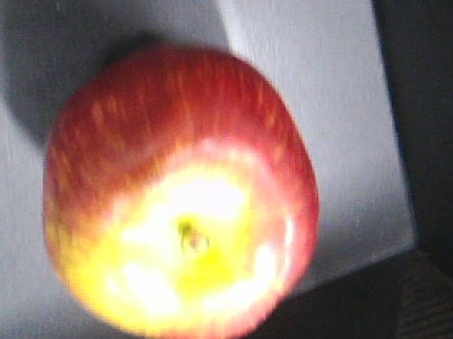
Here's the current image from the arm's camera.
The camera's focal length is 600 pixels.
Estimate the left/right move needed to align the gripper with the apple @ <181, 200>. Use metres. Left by 0.003 metres
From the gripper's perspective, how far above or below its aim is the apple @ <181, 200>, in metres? Up by 0.014 metres
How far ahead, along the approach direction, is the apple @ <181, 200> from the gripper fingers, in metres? ~0.016 metres
